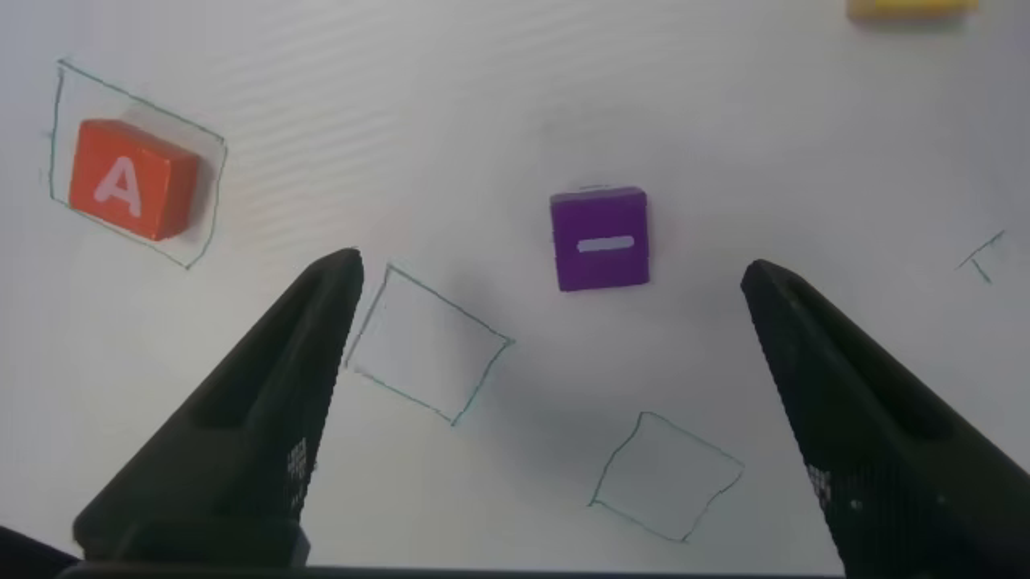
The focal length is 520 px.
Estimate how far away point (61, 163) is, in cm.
17.9
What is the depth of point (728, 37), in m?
0.16
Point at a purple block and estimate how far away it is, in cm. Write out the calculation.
Pixel: (599, 217)
Opposite edges: (597, 190), (606, 287)
Size in the image = √((606 - 597)² + (287 - 190)²) = 97 px
True size ≈ 3.2 cm
Depth = focal length × true size / size in the image = 520 × 3.2 / 97 = 17.2 cm
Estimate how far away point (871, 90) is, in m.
0.16
